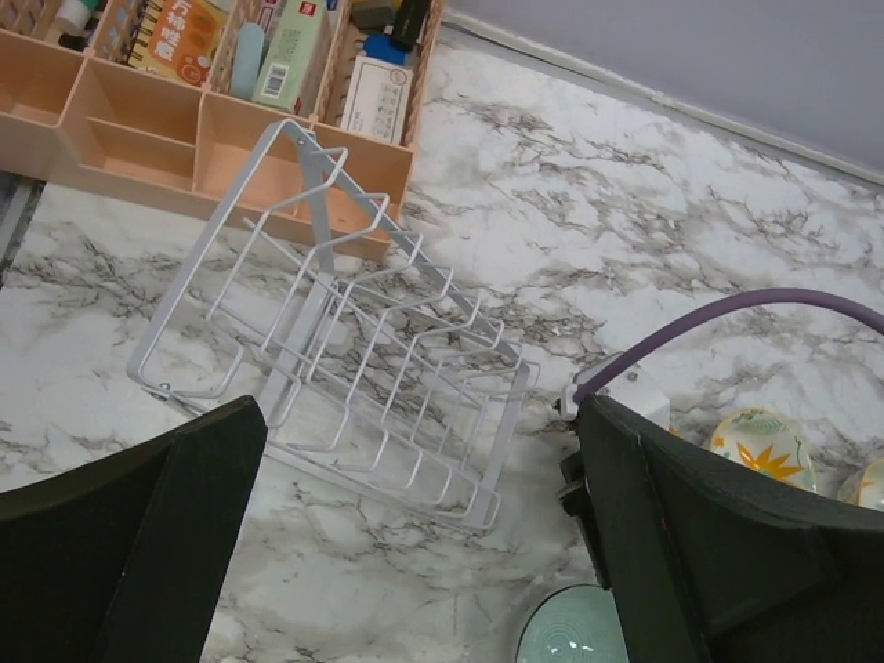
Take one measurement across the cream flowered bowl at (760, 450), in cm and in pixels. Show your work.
True span ≈ 8.7 cm
Opposite edges: (721, 421), (810, 461)
Span in pixels = sqrt((810 - 721)^2 + (461 - 421)^2) = 98 px
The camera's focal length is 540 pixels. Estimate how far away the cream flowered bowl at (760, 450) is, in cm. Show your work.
Depth = focal length * true span / span in pixels = 540 * 8.7 / 98 = 47.9 cm
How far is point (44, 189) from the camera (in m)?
0.432
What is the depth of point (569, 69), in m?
0.623
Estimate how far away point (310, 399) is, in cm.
44.9
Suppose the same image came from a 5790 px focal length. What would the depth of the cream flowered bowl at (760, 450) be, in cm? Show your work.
Depth = focal length * true span / span in pixels = 5790 * 8.7 / 98 = 514.0 cm
